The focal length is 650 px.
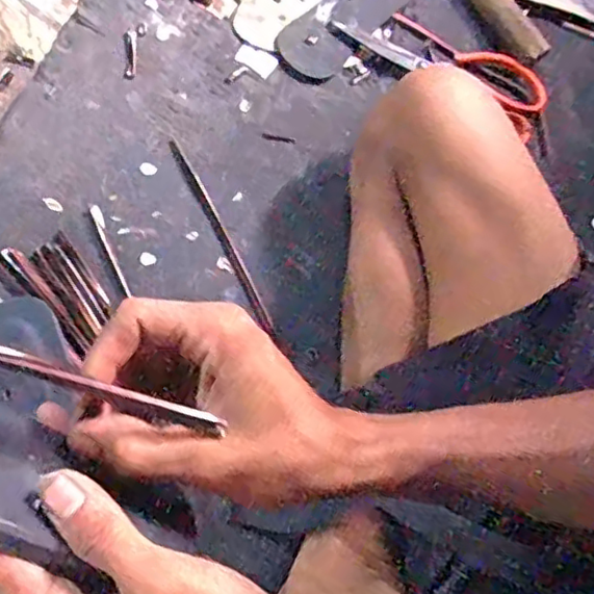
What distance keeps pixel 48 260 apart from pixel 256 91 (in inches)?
9.97

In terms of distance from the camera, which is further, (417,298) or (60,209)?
(60,209)

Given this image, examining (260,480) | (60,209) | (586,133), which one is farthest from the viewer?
(586,133)

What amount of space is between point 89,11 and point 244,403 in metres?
0.48

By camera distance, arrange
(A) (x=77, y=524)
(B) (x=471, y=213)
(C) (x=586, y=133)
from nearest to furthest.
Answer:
(A) (x=77, y=524), (B) (x=471, y=213), (C) (x=586, y=133)

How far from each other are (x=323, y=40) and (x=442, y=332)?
0.32 metres

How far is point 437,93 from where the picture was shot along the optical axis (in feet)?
1.67

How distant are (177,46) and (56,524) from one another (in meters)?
0.48

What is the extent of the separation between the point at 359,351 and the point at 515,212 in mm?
157

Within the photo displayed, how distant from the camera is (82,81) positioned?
0.59 meters

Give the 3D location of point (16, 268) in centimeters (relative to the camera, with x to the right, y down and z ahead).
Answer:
(-24.4, -2.4, 54.1)

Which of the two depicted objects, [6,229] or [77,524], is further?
[6,229]

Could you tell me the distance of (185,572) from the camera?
26.2 cm

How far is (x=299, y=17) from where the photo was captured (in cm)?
64.1

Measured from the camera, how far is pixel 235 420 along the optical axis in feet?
0.97

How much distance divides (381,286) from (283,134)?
0.19 m

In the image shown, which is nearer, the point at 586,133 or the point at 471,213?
the point at 471,213

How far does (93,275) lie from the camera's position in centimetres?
55.1

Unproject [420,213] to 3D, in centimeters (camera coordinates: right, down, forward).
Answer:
(9.2, -6.4, 50.3)

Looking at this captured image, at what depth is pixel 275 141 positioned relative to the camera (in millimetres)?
609

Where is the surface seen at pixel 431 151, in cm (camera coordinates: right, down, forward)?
(9.9, -11.1, 49.8)

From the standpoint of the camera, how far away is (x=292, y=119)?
2.023ft

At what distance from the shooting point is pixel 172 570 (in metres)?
0.26
